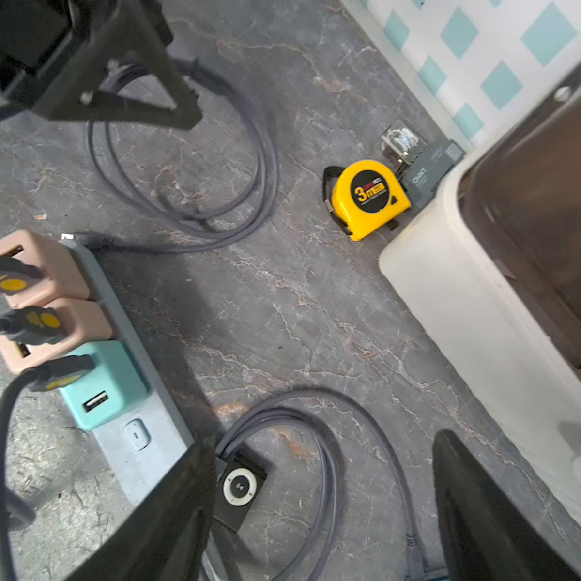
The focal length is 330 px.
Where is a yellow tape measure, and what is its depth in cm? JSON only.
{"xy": [368, 200], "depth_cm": 27.0}
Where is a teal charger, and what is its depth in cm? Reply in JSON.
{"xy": [107, 392], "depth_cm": 17.6}
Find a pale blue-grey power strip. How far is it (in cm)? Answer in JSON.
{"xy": [155, 422], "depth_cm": 21.6}
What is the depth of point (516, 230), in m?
0.139
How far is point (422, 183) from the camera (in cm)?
28.4
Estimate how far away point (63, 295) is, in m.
0.184
